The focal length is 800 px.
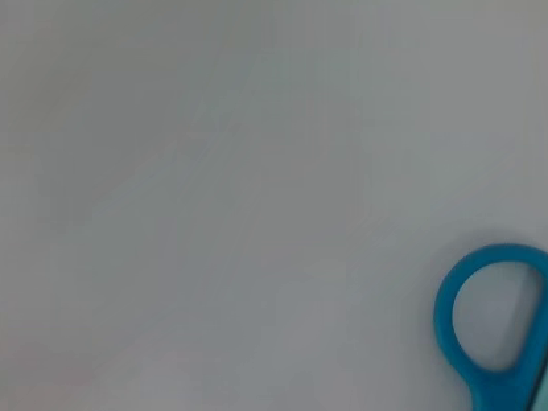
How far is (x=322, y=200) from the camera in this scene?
20.1 cm

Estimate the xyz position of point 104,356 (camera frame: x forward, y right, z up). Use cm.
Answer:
(20.5, -4.3, -3.9)

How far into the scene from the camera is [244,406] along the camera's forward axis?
19.8 centimetres

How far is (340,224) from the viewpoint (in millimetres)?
199

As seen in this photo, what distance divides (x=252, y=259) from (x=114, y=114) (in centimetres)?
5.5

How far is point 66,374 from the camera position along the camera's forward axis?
0.207 m

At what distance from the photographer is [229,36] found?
210 mm

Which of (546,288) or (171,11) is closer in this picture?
(546,288)

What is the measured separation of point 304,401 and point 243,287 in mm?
31

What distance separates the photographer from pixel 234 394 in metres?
0.198

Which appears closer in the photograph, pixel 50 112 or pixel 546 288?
pixel 546 288

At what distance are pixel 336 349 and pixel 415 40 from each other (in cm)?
8.0

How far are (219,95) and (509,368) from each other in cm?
9.8

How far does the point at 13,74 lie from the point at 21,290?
5.9 cm

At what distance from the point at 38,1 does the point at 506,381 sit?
157mm

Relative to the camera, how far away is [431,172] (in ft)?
0.646

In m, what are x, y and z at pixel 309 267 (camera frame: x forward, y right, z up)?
(0.199, 0.009, -0.015)

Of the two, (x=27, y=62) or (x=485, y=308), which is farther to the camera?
(x=27, y=62)

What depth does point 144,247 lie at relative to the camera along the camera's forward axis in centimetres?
20.7

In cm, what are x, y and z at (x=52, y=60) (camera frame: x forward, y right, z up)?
(21.9, -6.1, 4.0)

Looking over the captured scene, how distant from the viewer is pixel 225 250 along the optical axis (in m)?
0.203
